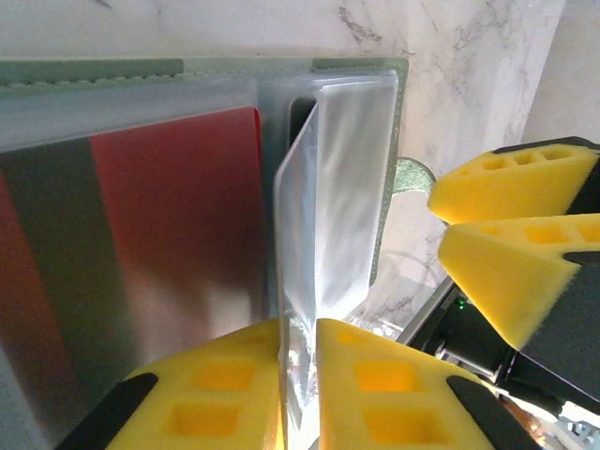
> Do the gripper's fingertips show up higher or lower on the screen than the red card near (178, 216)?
lower
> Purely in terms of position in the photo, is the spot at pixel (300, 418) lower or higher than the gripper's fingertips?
lower
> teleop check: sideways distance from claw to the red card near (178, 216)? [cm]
left by 2.5
